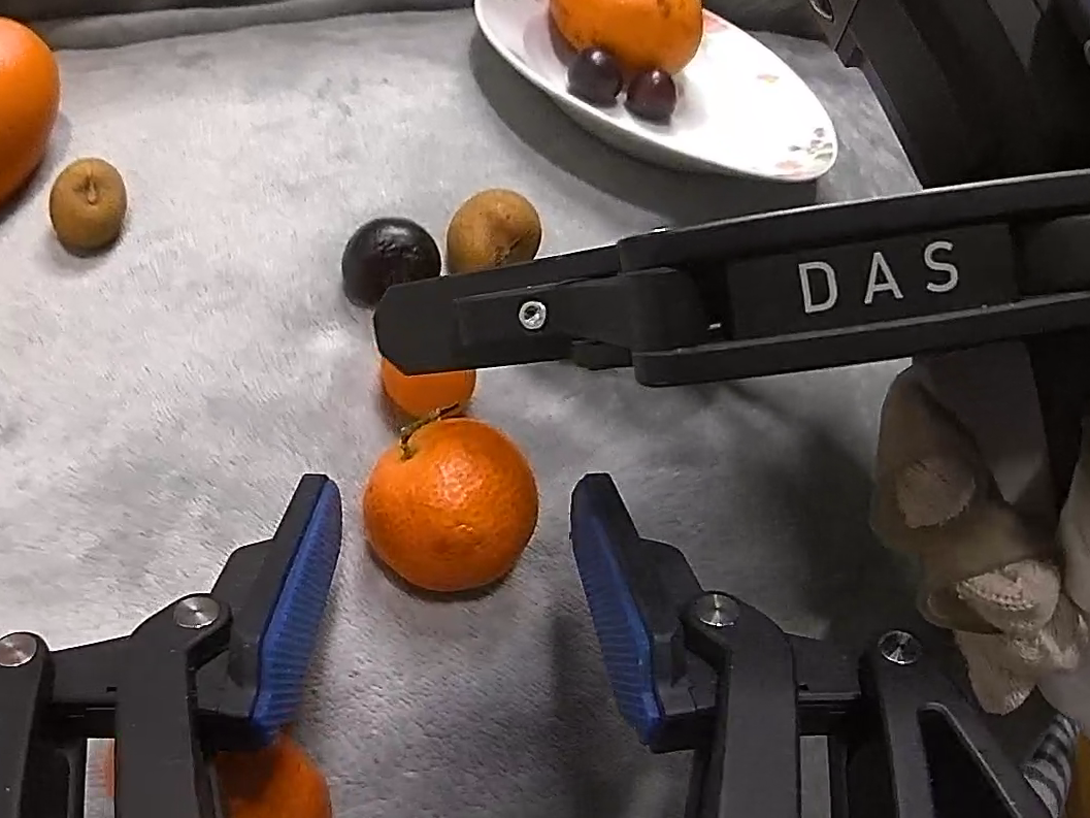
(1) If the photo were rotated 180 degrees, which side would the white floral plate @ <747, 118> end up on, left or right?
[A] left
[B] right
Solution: [A] left
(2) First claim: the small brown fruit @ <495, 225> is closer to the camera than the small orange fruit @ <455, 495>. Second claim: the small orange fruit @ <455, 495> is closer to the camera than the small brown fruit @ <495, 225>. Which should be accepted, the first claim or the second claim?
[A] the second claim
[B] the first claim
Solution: [A] the second claim
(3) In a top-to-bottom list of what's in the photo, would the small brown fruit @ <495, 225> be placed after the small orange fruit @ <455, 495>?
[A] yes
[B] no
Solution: [B] no
